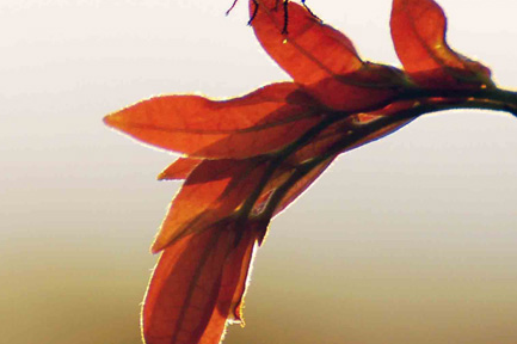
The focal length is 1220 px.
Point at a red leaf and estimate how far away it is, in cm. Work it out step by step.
Location: (220, 121)
Endpoints: (108, 123), (320, 114)
Apparent size = √((320 − 108)² + (123 − 114)²) = 212 px
Actual size ≈ 1.1 cm
Depth = focal length × actual size / apparent size = 1220 × 1.1 / 212 = 6.3 cm
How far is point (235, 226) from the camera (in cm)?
6.6
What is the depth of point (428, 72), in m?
0.07
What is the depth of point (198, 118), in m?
0.07
